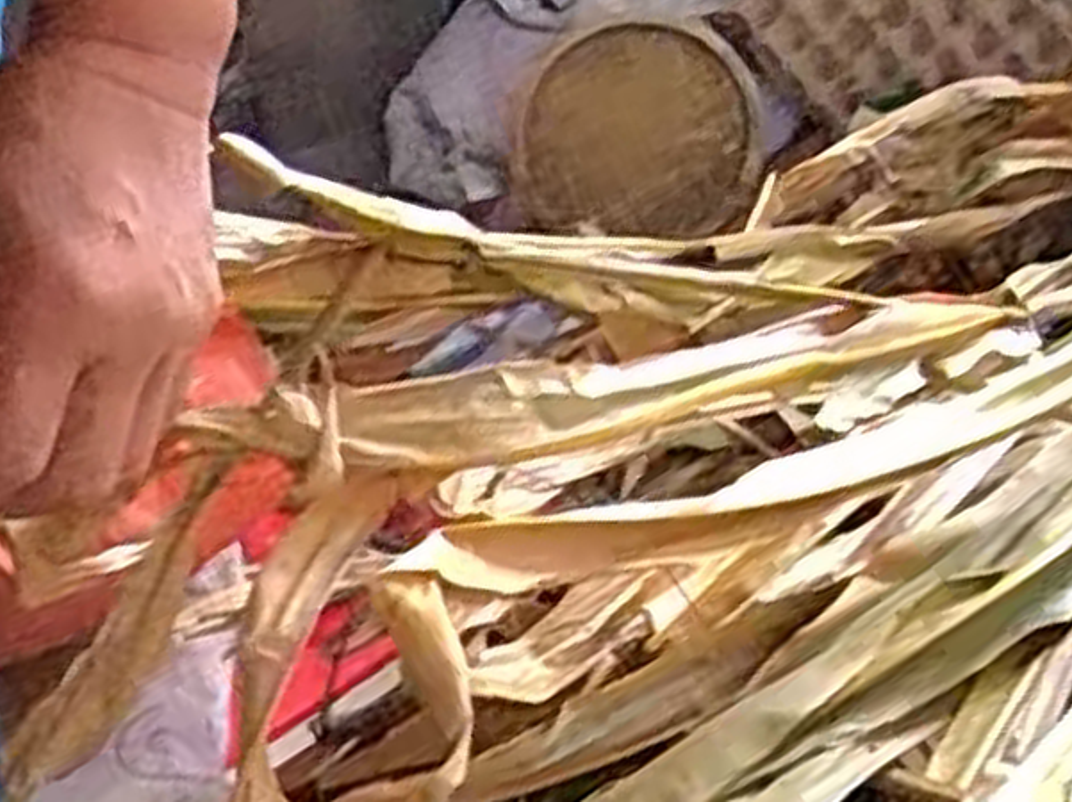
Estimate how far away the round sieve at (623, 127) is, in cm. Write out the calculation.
Edge pixels: (511, 127), (771, 127)
True span ≈ 30.6 cm
Span in pixels = 771 - 511 = 260 px
Focal length ≈ 1440 px
Depth = focal length × true span / span in pixels = 1440 × 30.6 / 260 = 169.5 cm
